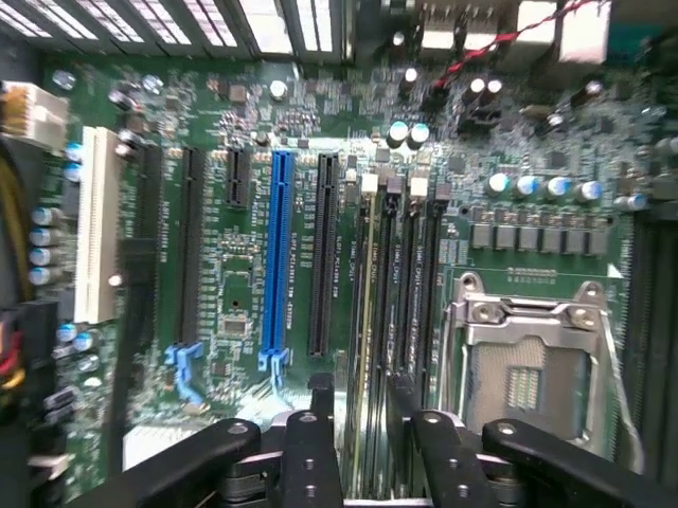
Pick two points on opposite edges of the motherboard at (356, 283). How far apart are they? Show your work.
Real span ≈ 27.3 cm
Edges: (32, 275), (627, 290)
Span in the image = √((627 − 32)² + (290 − 275)²) = 595 px
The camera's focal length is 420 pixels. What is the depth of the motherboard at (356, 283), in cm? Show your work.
Distance from the camera = focal length × real span ÷ span in the image = 420 × 27.3 ÷ 595 = 19.3 cm
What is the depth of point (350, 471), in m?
0.192
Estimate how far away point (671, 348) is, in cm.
19.0
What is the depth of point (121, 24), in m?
0.167
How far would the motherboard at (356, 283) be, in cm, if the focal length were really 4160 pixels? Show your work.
Distance from the camera = focal length × real span ÷ span in the image = 4160 × 27.3 ÷ 595 = 190.9 cm
